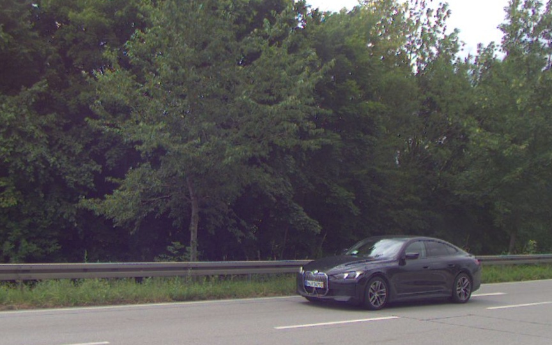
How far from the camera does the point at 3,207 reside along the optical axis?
2016cm

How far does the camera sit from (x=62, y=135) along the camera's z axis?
811 inches

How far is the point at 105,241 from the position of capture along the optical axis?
23.2 m

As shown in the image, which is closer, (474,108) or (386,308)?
(386,308)

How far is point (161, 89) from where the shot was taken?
55.7 ft

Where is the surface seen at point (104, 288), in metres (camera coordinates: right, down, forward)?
(-3.48, 2.26, 12.37)

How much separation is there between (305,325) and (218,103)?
886 centimetres

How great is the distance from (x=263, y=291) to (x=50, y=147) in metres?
9.80

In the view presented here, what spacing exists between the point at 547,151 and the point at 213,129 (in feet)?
51.7

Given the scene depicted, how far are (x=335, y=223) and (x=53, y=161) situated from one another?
15.0 metres

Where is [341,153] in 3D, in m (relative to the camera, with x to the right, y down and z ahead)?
(2.64, -0.72, 27.35)

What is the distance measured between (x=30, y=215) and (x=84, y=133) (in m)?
4.33

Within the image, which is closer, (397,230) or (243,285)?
(243,285)

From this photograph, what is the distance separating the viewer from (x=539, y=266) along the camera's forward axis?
2403 centimetres

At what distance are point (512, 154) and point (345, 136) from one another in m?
7.35

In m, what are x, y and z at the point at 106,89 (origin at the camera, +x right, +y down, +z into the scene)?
(-4.52, -2.17, 16.53)

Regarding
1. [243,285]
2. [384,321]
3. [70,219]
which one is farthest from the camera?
[70,219]

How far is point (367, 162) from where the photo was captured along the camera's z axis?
87.9 feet

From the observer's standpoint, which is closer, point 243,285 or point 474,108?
point 243,285

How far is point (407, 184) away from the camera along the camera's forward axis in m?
32.9

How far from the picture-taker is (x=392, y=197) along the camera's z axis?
31.6 meters

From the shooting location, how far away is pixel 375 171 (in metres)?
30.8

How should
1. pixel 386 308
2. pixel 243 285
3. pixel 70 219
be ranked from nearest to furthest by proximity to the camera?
1. pixel 386 308
2. pixel 243 285
3. pixel 70 219
